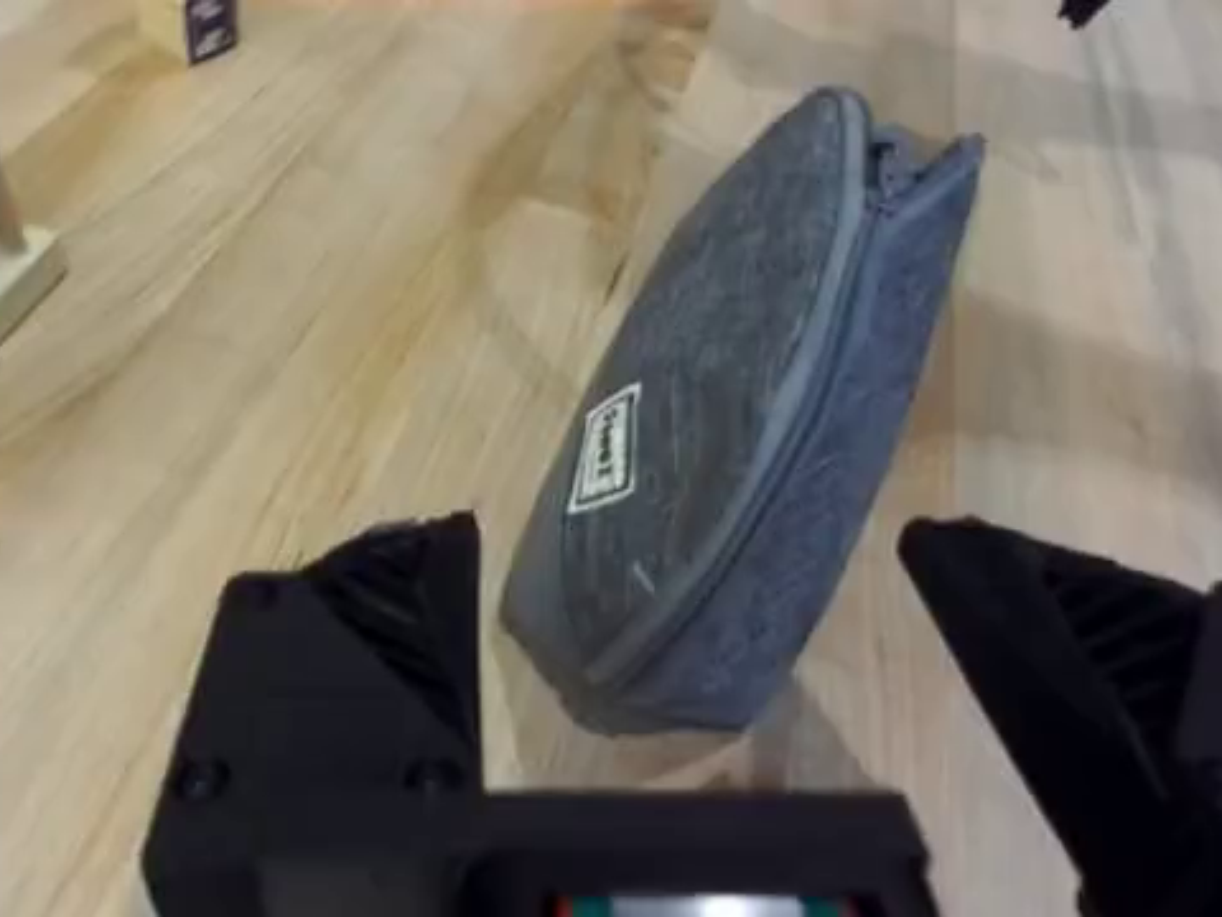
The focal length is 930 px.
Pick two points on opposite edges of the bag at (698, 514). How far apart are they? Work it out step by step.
Actual size ≈ 19.5 cm
Opposite edges: (604, 730), (870, 121)
Size in pixels = √((870 - 604)² + (730 - 121)²) = 665 px
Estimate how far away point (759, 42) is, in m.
0.495
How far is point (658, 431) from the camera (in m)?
0.232
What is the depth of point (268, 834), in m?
0.096
